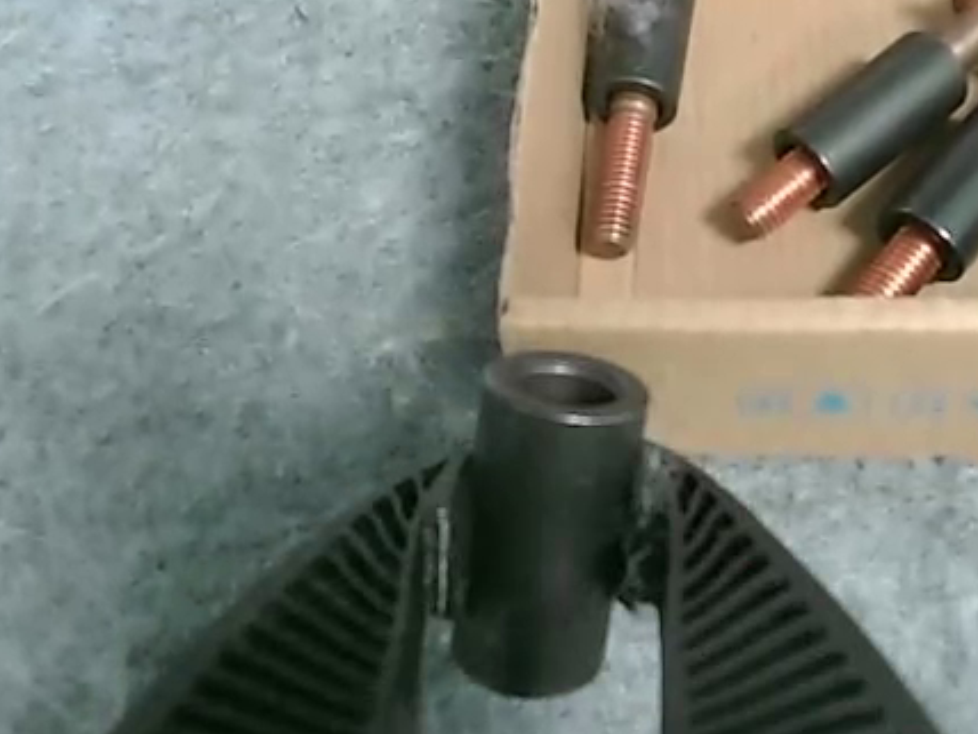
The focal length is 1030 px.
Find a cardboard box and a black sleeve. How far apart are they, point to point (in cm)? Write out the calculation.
Cardboard box: pixel (871, 387), depth ~ 14.3 cm
Black sleeve: pixel (544, 524), depth ~ 11.5 cm
Difference in the image plane ~ 4.6 cm
Depth difference = 14.3 - 11.5 = 2.8 cm
Straight-line distance = sqrt(difference in the image plane**2 + depth difference**2) = sqrt(4.6**2 + 2.8**2) = 5.4 cm
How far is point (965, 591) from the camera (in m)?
0.16
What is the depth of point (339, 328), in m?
0.20
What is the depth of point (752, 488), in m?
0.17
